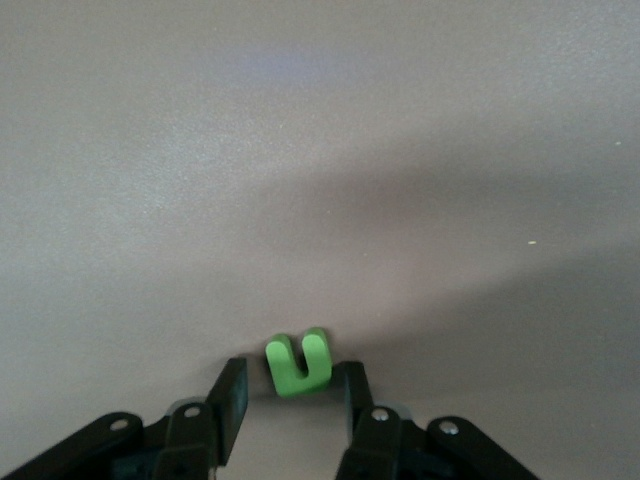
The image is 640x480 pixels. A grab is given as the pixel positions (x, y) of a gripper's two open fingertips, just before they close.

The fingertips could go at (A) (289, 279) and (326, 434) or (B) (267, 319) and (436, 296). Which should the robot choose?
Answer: A

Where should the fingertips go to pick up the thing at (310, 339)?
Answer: [[246, 370], [359, 350]]

